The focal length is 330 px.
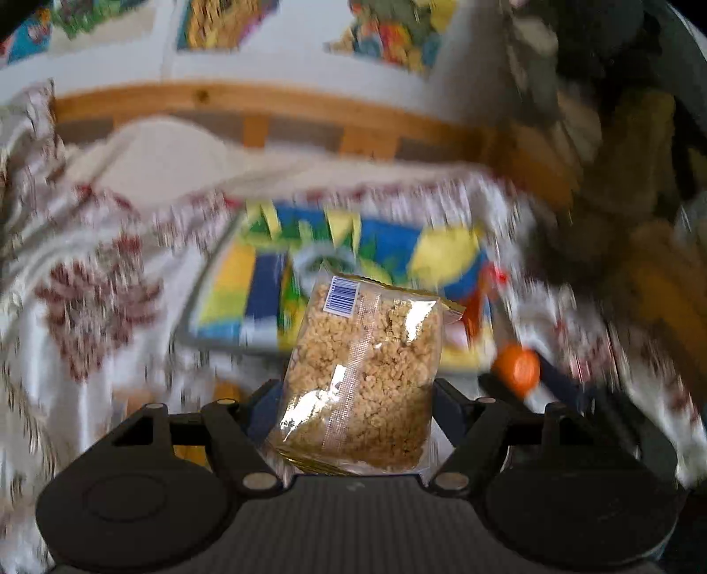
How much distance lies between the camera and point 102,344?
0.842 ft

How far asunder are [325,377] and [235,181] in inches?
16.59

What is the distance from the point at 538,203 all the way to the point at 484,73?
0.358 meters

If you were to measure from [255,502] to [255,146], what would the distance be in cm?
60.9

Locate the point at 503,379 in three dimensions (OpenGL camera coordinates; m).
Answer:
(0.084, -0.041, -0.171)

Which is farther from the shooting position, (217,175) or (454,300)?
(217,175)

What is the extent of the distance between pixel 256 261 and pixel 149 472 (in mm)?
372

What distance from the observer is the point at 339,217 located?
1.533 feet

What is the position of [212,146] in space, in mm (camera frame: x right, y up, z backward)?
(-236, 263, -453)

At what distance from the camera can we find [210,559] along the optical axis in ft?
0.121

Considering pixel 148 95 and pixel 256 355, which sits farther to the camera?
pixel 148 95

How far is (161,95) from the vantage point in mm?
405

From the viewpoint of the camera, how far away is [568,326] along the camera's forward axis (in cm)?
38.6

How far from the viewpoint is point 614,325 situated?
1.222 ft

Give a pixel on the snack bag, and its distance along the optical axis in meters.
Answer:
(360,375), 0.147 meters

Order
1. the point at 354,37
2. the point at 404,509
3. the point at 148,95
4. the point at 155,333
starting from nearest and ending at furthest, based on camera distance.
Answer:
the point at 404,509, the point at 155,333, the point at 148,95, the point at 354,37

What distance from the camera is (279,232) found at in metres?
0.447

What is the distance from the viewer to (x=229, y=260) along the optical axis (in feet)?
1.291
